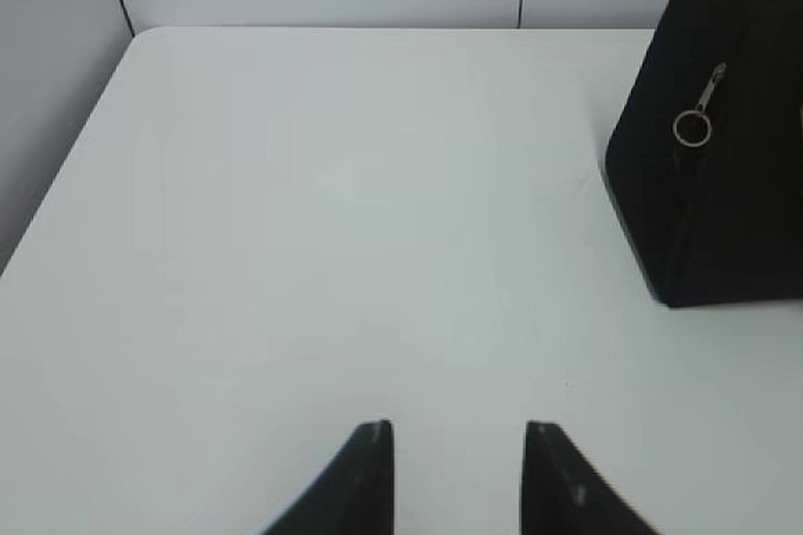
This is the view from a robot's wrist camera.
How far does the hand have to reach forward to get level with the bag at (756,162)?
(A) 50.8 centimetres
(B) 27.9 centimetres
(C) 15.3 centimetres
(B)
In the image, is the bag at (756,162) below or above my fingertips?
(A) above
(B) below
(A)
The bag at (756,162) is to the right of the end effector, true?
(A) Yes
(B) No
(A)
